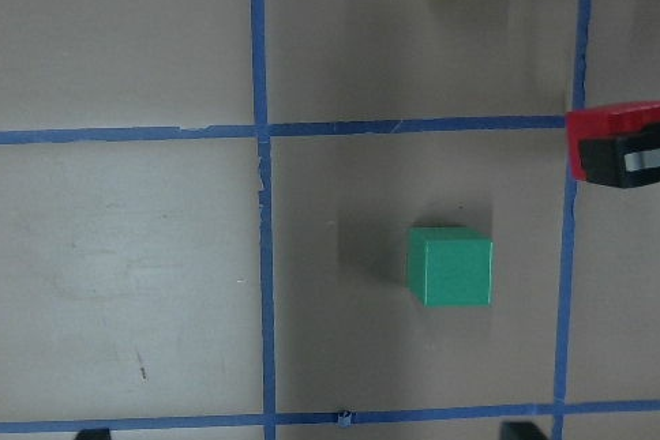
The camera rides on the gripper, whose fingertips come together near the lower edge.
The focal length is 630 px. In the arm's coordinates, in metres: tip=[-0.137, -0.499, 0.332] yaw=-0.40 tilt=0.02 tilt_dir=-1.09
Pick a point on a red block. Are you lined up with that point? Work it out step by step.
Red block: at (622, 117)
Spot straight below the gripper: (263, 230)
Error right in the image ≈ 0.225 m
Error up in the image ≈ 0.081 m
Image right, in the arm's axes = (cos(yaw), sin(yaw)) = (cos(-0.40), sin(-0.40)) = (0.921, -0.389)
Image up, in the arm's axes = (-sin(yaw), cos(yaw)) = (0.389, 0.921)
Move = error right × image right + error up × image up = 0.225 × (0.921, -0.389) + 0.081 × (0.389, 0.921) = (0.239, -0.013) m
New position = tip + move = (-0.137, -0.499) + (0.239, -0.013) = (0.102, -0.512) m
Distance to move = √(0.239² + (-0.013)²) = 0.239 m
Lined up (within 0.02 m)? 0.239 ≥ 0.02, so no
